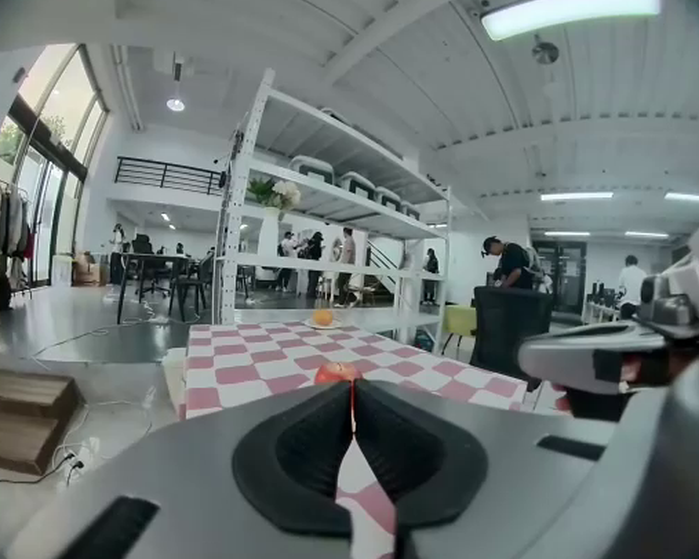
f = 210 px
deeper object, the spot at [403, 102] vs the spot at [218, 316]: The spot at [403, 102]
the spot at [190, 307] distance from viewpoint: 2.53 meters
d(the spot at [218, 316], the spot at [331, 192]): 1.03 meters
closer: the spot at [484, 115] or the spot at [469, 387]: The spot at [469, 387]
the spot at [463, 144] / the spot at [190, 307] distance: 4.57 meters
